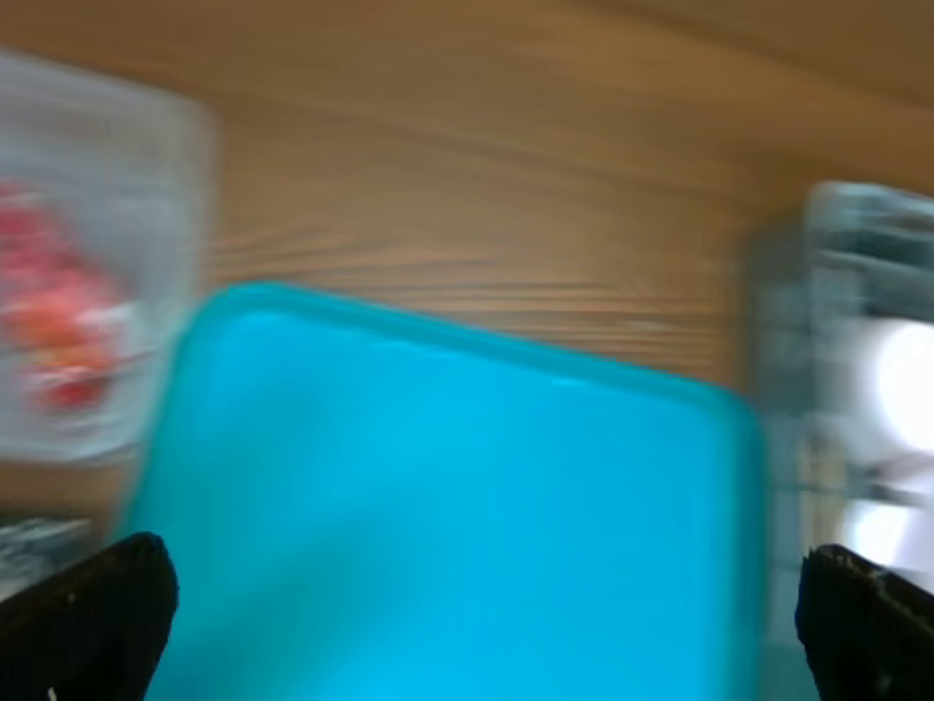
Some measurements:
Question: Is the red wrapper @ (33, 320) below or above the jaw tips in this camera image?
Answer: above

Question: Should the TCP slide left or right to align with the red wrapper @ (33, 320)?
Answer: left

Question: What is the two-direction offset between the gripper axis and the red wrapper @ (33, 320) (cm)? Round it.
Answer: left: 26, then down: 8

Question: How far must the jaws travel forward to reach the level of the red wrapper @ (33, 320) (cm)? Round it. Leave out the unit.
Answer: 26

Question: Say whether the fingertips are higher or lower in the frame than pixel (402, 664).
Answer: higher

